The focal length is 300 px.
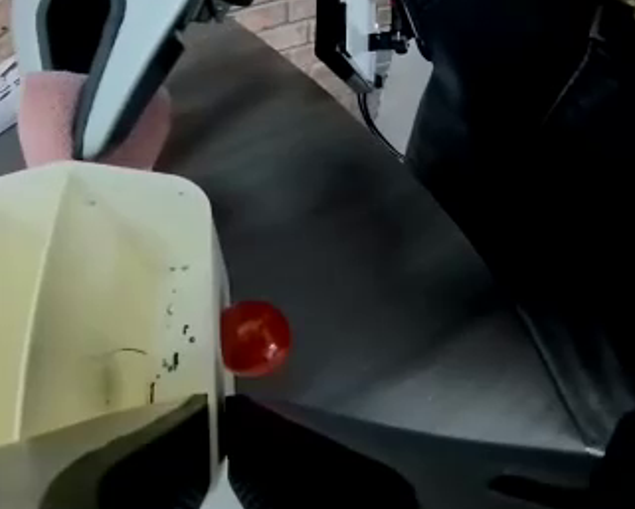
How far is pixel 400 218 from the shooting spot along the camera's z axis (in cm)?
22.2

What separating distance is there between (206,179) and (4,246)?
0.149 m

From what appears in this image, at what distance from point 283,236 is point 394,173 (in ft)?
0.346

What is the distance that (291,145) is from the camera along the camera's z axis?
239 mm

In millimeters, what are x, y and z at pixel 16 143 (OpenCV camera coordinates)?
(-315, -128, 203)

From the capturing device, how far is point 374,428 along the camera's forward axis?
82mm

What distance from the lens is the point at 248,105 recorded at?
0.256 metres

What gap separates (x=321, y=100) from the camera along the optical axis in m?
0.270

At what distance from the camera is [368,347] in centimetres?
18.0

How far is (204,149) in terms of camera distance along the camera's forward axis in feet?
0.743

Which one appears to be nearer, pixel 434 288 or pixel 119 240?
pixel 119 240

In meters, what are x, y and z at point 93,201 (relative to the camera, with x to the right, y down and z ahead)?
(-0.097, -0.025, 0.106)

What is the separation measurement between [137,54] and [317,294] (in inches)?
6.31

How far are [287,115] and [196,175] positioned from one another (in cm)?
10.1

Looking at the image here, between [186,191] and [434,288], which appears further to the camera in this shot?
[434,288]

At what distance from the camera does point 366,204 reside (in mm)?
223

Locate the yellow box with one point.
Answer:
(42, 323)

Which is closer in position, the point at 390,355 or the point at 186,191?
the point at 186,191
